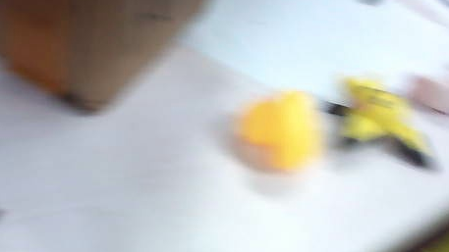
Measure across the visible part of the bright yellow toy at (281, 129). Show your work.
Real size ≈ 4.3 cm
Edges: (269, 99), (296, 167)
Apparent size = sqrt((296 - 269)^2 + (167 - 99)^2) = 73 px
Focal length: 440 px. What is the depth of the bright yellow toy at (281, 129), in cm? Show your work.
Distance from the camera = focal length * real size / apparent size = 440 * 4.3 / 73 = 25.9 cm
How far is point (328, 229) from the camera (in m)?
0.24
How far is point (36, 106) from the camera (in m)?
0.29
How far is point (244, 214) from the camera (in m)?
0.24
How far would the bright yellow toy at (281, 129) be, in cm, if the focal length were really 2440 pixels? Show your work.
Distance from the camera = focal length * real size / apparent size = 2440 * 4.3 / 73 = 143.7 cm
